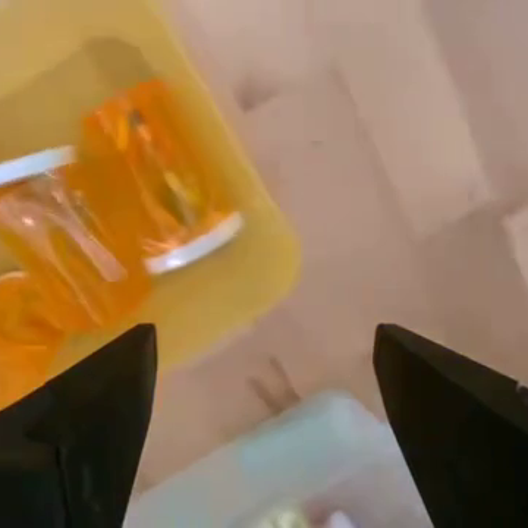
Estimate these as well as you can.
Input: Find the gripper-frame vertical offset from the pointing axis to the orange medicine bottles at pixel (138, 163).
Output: up by 1.2 in
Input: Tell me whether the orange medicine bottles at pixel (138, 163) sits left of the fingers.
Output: yes
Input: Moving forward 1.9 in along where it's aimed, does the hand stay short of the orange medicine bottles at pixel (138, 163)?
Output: yes
